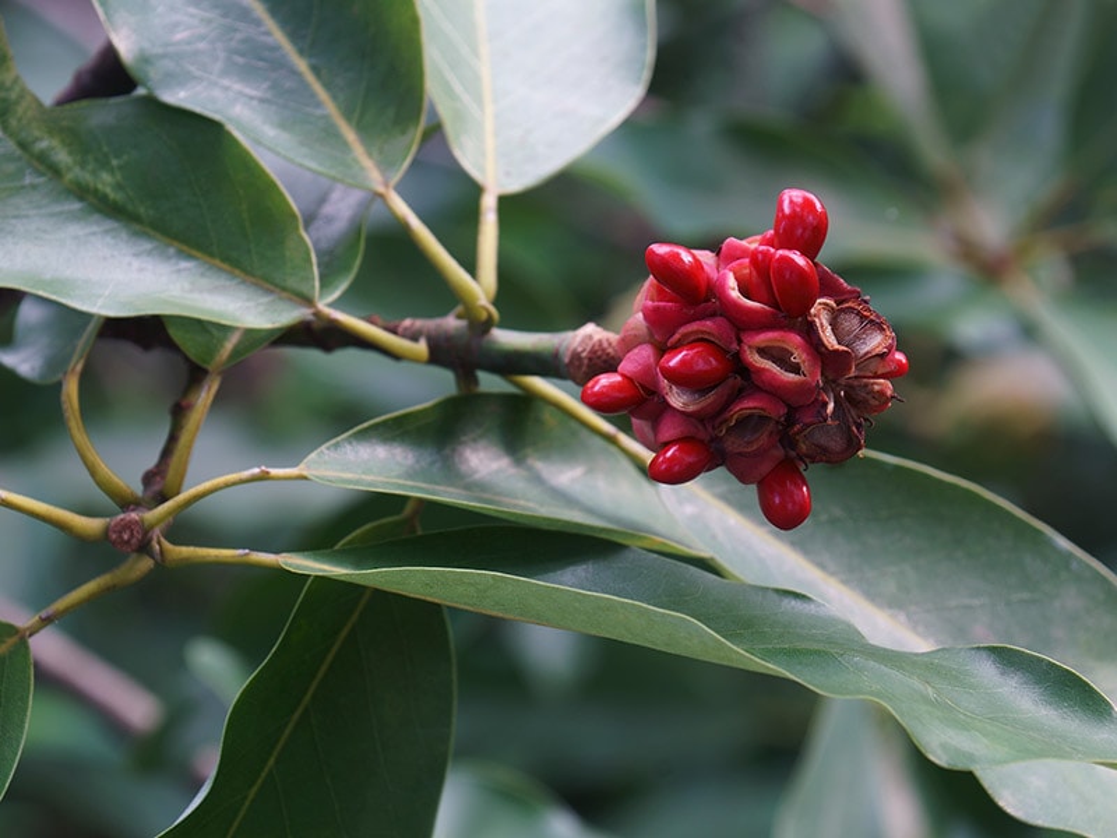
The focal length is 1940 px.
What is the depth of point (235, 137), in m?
0.319
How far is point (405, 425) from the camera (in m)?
0.315
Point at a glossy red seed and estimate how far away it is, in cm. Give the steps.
Position in the image: (696, 365)
Opposite edges: (659, 366), (733, 365)
Size in pixels = √((733 − 659)² + (366 − 365)²) = 74 px
Physical size ≈ 1.1 cm
Depth = focal length × physical size ÷ size in pixels = 1940 × 1.1 ÷ 74 = 28.8 cm
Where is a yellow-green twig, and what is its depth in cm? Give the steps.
Position in the image: (214, 488)
Opposite edges: (140, 517), (299, 468)
Size in pixels = √((299 − 140)² + (517 − 468)²) = 166 px
Physical size ≈ 2.6 cm
Depth = focal length × physical size ÷ size in pixels = 1940 × 2.6 ÷ 166 = 30.4 cm
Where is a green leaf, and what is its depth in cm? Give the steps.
Position in the image: (503, 468)
Opposite edges: (310, 454), (693, 538)
Size in pixels = √((693 − 310)² + (538 − 454)²) = 392 px
Physical size ≈ 6.4 cm
Depth = focal length × physical size ÷ size in pixels = 1940 × 6.4 ÷ 392 = 31.7 cm
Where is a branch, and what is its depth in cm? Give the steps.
Position in the image: (440, 345)
Opposite edges: (105, 324), (616, 354)
Size in pixels = √((616 − 105)² + (354 − 324)²) = 512 px
Physical size ≈ 8.5 cm
Depth = focal length × physical size ÷ size in pixels = 1940 × 8.5 ÷ 512 = 32.2 cm
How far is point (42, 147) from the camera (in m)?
0.317
